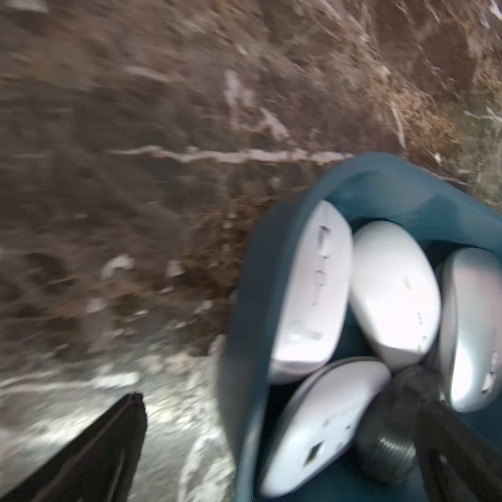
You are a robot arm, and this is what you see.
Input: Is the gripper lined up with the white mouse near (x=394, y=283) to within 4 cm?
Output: no
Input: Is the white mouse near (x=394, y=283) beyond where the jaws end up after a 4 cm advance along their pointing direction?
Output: yes
